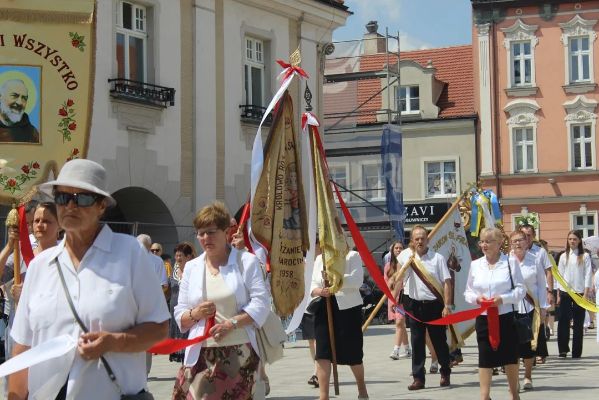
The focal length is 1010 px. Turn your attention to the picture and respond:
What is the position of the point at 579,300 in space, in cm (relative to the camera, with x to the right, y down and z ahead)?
(423, 152, 1529)

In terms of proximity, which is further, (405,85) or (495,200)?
(405,85)

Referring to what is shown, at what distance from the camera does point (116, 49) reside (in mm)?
19875

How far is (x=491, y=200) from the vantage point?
16922mm

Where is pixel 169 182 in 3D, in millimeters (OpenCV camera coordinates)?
(-2707, -365, 21125)

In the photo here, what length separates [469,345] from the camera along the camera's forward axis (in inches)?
739

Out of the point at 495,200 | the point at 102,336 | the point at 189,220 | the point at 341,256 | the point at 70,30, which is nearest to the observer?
the point at 102,336

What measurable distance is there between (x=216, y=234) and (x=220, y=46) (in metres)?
16.0

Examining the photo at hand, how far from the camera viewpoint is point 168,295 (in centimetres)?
1346

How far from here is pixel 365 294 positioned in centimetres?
2377

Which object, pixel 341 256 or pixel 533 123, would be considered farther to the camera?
pixel 533 123

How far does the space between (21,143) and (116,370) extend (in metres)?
3.58

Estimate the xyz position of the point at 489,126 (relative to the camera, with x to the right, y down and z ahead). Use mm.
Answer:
(8111, -3114, 43156)

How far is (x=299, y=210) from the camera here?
10.4 meters

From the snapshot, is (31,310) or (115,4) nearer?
(31,310)

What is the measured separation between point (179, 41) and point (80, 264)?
17502 mm

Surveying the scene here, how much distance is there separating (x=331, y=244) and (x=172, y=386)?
9.98 ft

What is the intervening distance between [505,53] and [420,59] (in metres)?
7.29

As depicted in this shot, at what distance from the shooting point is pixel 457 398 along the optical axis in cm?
1106

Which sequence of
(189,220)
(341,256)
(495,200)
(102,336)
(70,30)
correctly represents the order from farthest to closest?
(189,220) → (495,200) → (341,256) → (70,30) → (102,336)

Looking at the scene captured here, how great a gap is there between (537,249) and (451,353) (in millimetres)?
1909

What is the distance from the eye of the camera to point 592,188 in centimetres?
4206

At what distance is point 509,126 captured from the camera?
4303 cm
